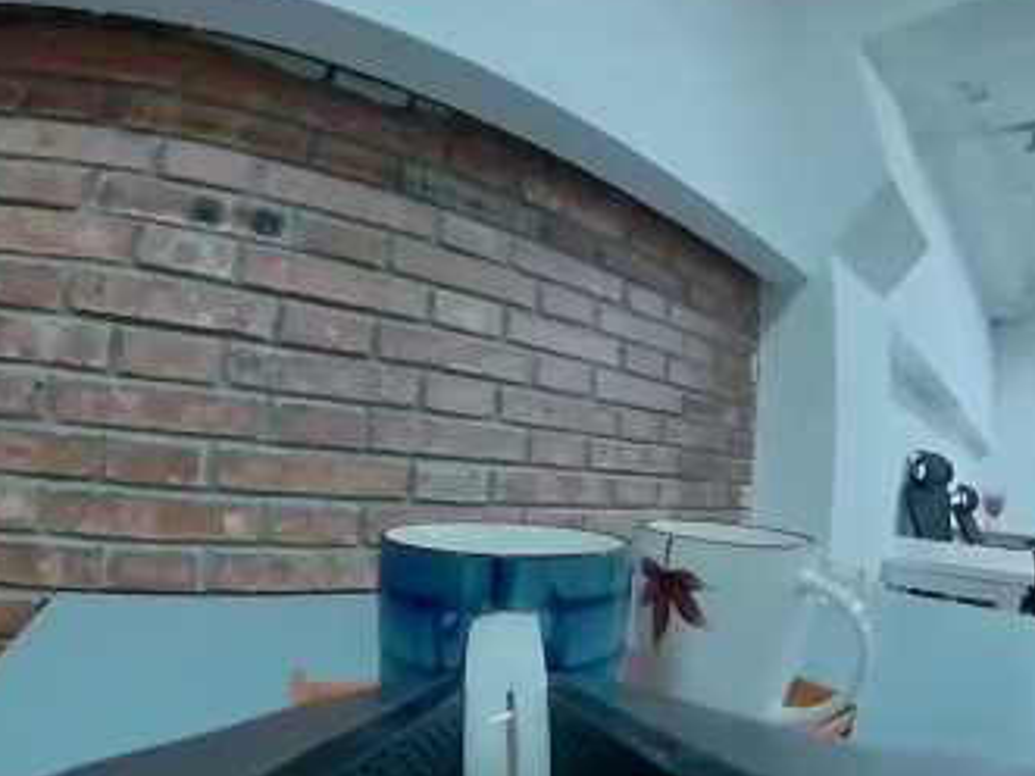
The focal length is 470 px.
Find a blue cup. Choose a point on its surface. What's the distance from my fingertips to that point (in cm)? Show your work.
Where the fingertips would meet: at (523, 672), depth ≈ 11.0 cm
Blue cup: at (504, 599), depth ≈ 11.2 cm
Ahead = object depth − fingertip depth = 11.2 − 11.0 = 0.2 cm
Right of the fingertips ≈ -0.5 cm
Down from the fingertips ≈ -1.8 cm
Straight-line distance = √(ahead² + right² + down²) = √(0.2² + (-0.5)² + (-1.8)²) = 1.9 cm
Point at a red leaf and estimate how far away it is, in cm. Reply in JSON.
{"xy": [670, 592], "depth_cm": 17.0}
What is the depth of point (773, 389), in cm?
98.4
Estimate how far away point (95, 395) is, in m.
0.409
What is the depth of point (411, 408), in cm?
59.3
